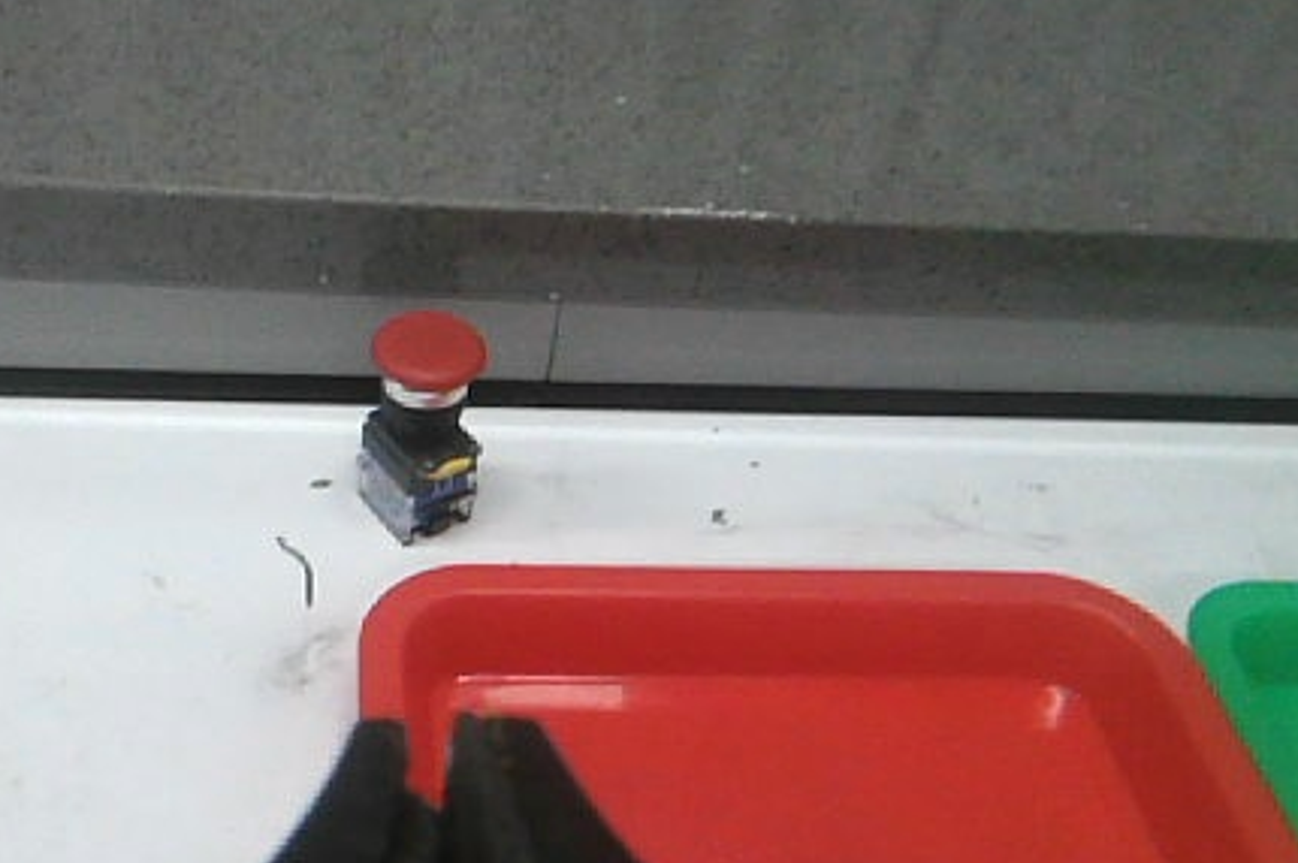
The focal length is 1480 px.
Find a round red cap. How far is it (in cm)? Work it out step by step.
Pixel: (424, 348)
Edge pixels: (372, 351), (487, 351)
Span in the image = 487 - 372 = 115 px
True span ≈ 3.8 cm
Distance = focal length × true span / span in the image = 1480 × 3.8 / 115 = 48.9 cm
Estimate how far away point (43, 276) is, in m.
0.528
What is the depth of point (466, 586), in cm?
46.5
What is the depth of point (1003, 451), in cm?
58.2
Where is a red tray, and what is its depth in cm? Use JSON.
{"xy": [958, 807], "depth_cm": 45.2}
